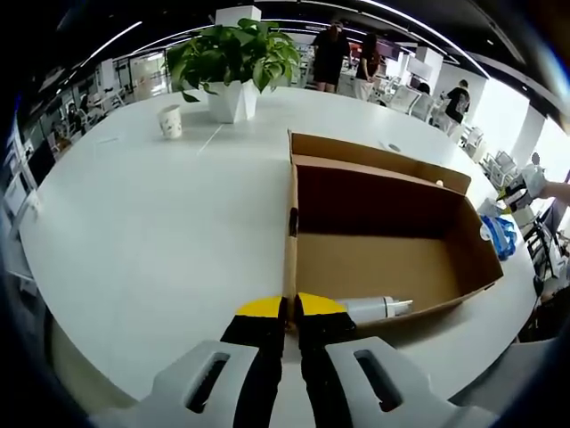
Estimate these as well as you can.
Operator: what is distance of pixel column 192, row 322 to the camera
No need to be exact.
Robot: roughly 16cm
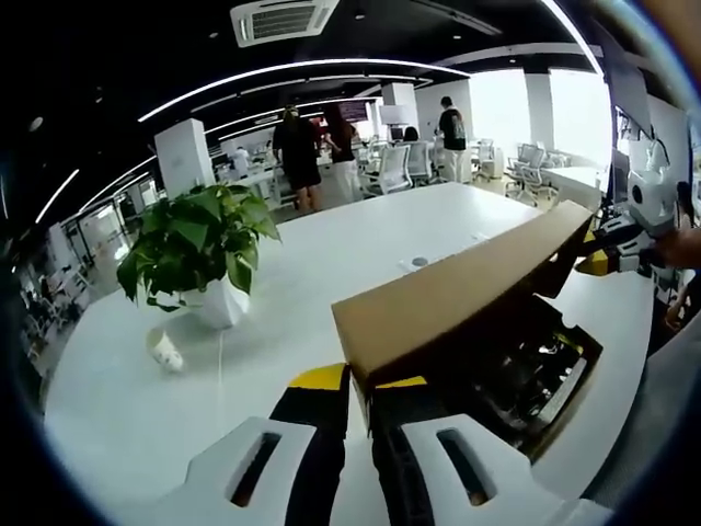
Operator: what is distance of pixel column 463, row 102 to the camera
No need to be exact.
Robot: roughly 457cm
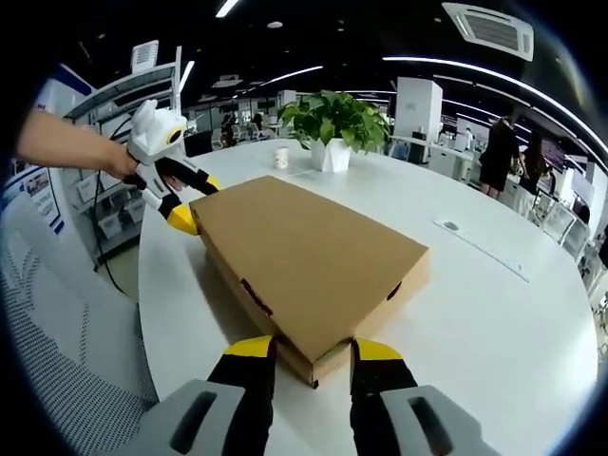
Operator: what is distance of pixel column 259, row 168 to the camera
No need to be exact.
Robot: roughly 76cm
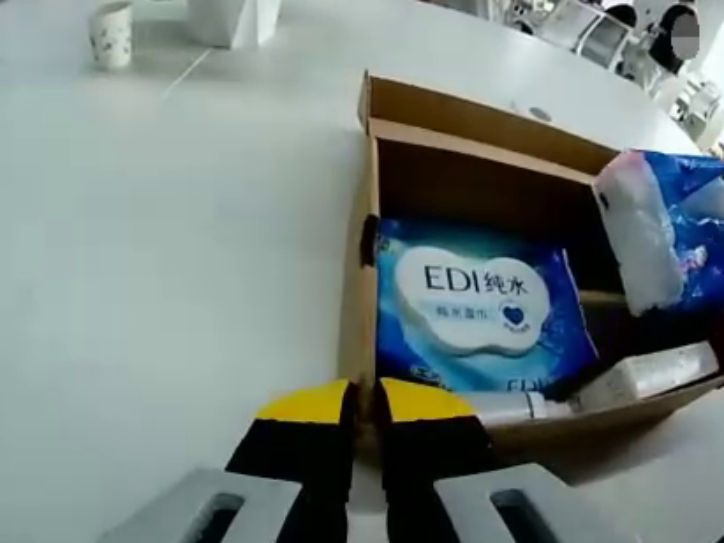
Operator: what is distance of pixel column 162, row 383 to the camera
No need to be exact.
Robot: roughly 19cm
